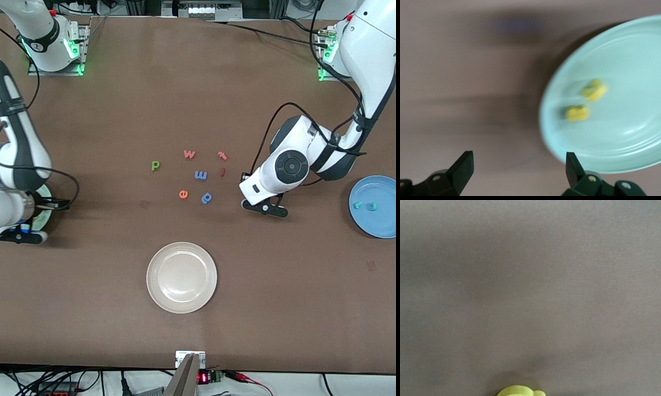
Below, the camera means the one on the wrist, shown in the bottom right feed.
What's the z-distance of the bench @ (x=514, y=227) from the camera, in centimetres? 15 centimeters
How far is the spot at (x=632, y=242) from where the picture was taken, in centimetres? 15 centimeters
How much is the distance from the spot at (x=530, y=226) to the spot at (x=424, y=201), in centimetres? 5 centimeters
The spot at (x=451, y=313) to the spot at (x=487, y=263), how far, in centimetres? 3 centimeters
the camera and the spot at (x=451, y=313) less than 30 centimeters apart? yes
